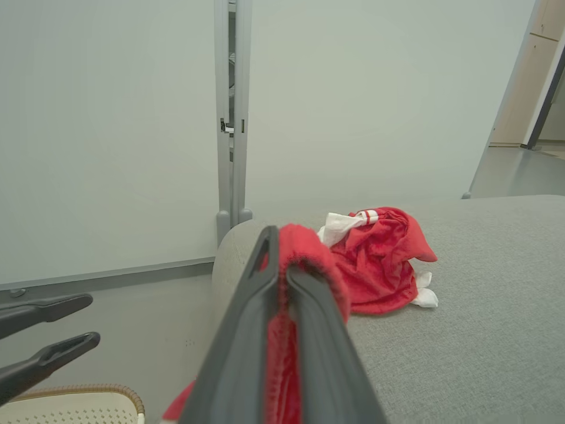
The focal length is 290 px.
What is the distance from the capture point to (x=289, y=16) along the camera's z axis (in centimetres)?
65.5

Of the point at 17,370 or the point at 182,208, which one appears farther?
the point at 182,208

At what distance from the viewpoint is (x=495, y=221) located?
585mm

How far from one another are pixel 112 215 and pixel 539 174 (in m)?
3.11

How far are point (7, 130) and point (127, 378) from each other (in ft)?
1.90

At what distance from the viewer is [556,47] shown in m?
2.76

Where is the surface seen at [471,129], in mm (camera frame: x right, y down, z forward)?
(648, -282, 993)

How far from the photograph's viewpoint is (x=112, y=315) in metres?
0.71

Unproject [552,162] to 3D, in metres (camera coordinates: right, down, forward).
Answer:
(2.623, -0.483, 2.778)

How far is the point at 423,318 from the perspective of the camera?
1.092ft

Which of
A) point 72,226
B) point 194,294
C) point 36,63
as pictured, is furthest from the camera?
point 194,294

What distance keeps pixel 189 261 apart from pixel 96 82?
1.691 feet

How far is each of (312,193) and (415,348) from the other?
62.8 cm

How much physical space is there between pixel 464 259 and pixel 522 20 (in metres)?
0.92

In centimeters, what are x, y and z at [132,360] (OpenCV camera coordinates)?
(-33.0, 32.7, 61.6)

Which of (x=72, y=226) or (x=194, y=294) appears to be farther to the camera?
(x=194, y=294)

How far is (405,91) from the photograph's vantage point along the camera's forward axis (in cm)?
84.2

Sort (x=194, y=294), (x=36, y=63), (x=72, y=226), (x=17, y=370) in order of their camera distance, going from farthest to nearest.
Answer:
1. (x=194, y=294)
2. (x=72, y=226)
3. (x=36, y=63)
4. (x=17, y=370)

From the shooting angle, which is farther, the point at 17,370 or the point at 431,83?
the point at 431,83

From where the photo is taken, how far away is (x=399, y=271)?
1.072ft

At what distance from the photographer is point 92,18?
538 mm

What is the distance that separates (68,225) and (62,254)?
3.46 inches

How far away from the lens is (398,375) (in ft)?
0.89
